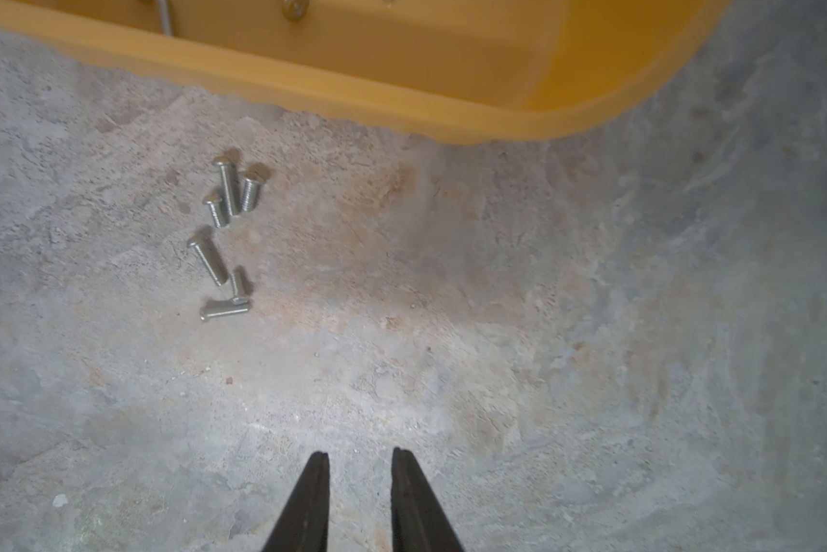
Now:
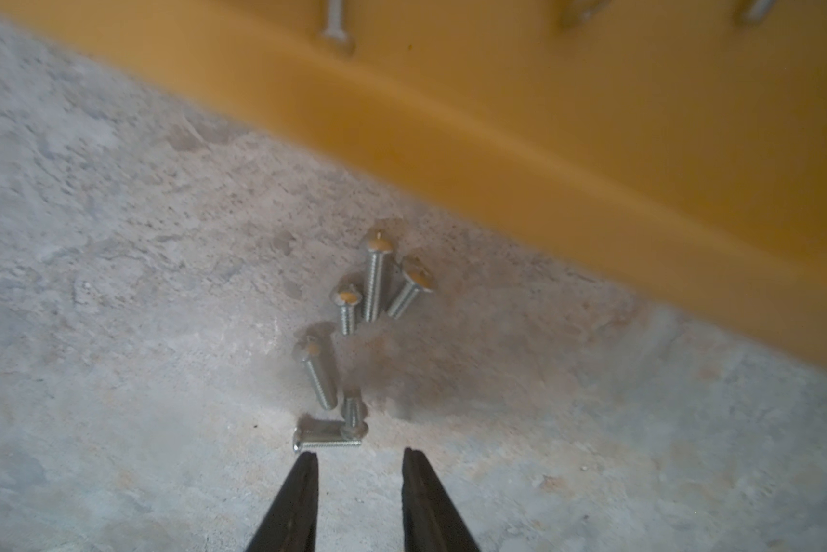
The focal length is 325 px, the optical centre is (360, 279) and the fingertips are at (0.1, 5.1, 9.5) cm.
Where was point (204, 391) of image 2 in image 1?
[140, 292]
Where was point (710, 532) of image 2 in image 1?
[526, 345]
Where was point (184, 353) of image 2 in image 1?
[123, 266]
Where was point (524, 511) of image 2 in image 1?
[383, 351]
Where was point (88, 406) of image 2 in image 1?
[65, 319]
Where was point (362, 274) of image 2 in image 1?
[222, 185]
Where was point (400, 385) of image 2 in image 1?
[267, 263]
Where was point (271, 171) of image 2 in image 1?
[157, 134]
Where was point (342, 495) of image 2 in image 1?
[249, 361]
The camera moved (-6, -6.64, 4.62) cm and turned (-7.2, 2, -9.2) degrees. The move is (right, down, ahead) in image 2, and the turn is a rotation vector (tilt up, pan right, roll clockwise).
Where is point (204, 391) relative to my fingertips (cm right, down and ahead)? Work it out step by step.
In image 1: (140, 292)
Lens distortion: small
Without the rotation = (140, 292) rotated by (7.2, -2, 9.2) degrees = (125, 213)
Disparity in y = 213 - 391 = -178 px
Pixels from centre = 213 - 279 = -66 px
Depth = (focal length · move down - pixels from centre · move ahead) / disparity = (325 · (-6.64) - (-66) · 4.62) / (-178) = (-2158 - (-304.92)) / (-178) = -1853.08 / (-178) = 10.4 cm
Right of the camera ≈ -5.0 cm
Down from the camera ≈ 3.3 cm
From the fingertips = (right, down, depth) - fingertips = (-5.0, 3.3, 10.4) - (0.1, 5.1, 9.5) = (-5.1, -1.8, 0.9) cm
Between the fingers? no
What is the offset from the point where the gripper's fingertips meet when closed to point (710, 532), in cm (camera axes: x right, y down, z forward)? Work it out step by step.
In image 1: (526, 345)
Lens distortion: small
Without the rotation = (526, 345) rotated by (7.2, -2, 9.2) degrees = (500, 326)
Disparity in x = 500 - 710 = -210 px
Pixels from centre = 500 - 360 = 140 px
Depth = (focal length · move right - pixels from centre · move ahead) / disparity = (325 · (-6) - 140 · 4.62) / (-210) = (-1950 - 646.8) / (-210) = -2596.8 / (-210) = 12.4 cm
Right of the camera ≈ 13.5 cm
Down from the camera ≈ 9.0 cm
From the fingertips = (right, down, depth) - fingertips = (13.5, 9.0, 12.4) - (0.1, 5.1, 9.5) = (13.4, 3.9, 2.9) cm
Between the fingers? no
